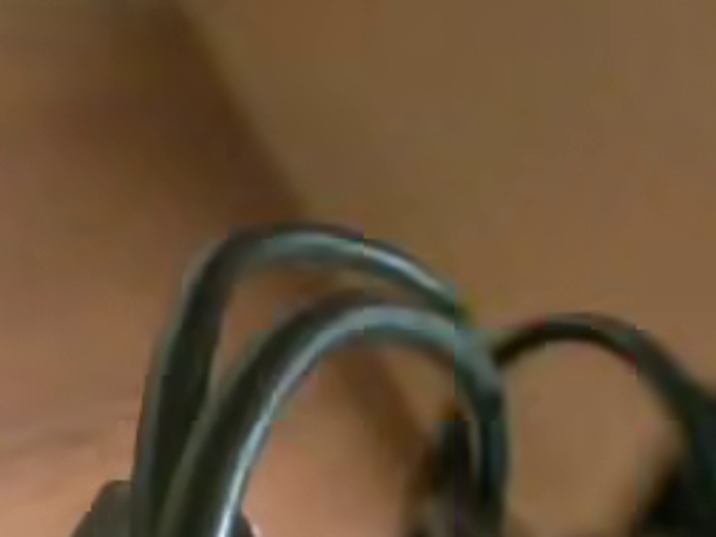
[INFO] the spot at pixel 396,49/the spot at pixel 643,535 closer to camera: spot at pixel 643,535
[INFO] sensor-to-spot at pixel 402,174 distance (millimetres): 937
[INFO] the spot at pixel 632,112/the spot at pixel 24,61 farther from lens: spot at pixel 632,112
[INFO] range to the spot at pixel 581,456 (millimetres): 910
